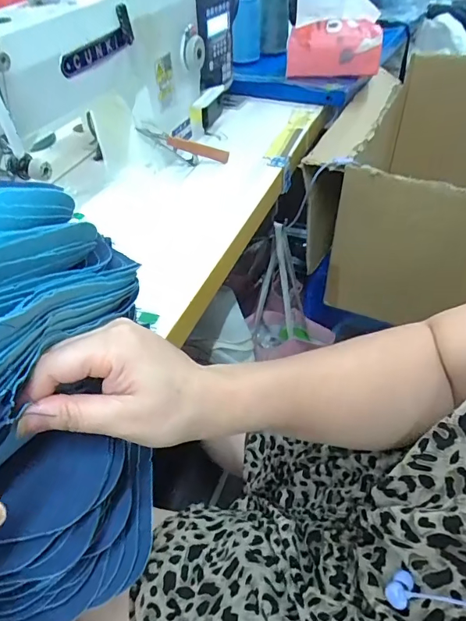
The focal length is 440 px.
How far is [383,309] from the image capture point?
777mm

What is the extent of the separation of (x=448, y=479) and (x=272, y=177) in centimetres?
53.3

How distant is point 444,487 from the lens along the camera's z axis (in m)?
0.267

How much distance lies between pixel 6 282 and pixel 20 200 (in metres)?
0.054

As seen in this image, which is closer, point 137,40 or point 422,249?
point 137,40

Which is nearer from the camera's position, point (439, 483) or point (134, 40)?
point (439, 483)

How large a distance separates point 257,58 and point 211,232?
19.73 inches

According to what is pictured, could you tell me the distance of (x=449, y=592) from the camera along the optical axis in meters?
0.250

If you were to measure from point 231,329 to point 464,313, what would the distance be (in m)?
0.394

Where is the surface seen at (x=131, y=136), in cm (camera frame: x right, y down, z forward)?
(-14.7, -25.0, 64.2)

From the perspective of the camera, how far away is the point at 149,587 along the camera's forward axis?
0.403 m

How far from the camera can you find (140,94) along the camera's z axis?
0.600 meters

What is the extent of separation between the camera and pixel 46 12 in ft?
1.595

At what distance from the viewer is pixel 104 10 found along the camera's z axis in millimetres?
511

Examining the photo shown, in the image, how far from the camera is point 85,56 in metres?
0.476

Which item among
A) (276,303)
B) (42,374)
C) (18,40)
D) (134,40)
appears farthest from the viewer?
(276,303)

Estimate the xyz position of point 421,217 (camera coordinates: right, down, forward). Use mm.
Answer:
(251, -124, 607)

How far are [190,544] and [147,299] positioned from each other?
0.491 meters

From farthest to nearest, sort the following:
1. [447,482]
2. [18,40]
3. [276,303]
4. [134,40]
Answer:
[276,303]
[134,40]
[18,40]
[447,482]

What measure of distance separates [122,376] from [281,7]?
1.184 metres

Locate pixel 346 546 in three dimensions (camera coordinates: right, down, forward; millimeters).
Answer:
(84, 176, 325)

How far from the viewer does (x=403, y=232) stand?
641 millimetres

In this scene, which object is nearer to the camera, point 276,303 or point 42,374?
point 42,374
